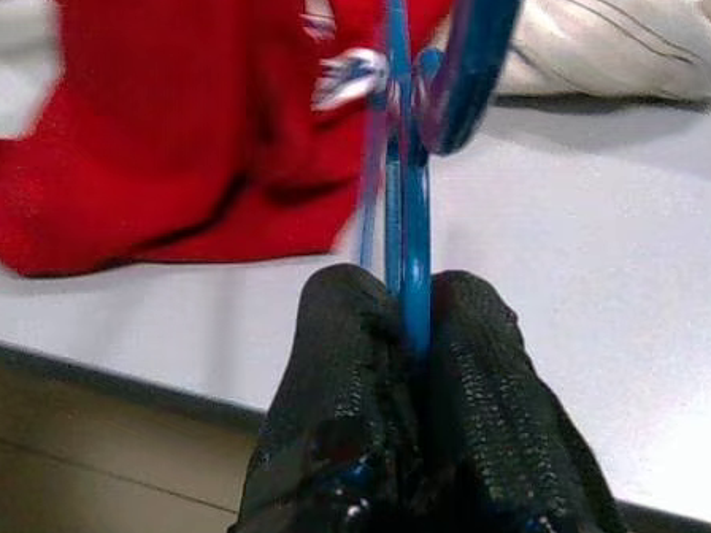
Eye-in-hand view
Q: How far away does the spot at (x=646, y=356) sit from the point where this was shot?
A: 23.6 cm.
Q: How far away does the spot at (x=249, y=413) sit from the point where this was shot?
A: 21.8 cm.
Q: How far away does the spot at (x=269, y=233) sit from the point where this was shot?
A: 26.5 cm.
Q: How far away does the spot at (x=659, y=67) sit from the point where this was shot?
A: 32.1 cm.
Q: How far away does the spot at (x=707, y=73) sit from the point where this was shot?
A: 33.1 cm.
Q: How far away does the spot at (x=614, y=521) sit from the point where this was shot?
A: 6.2 cm.
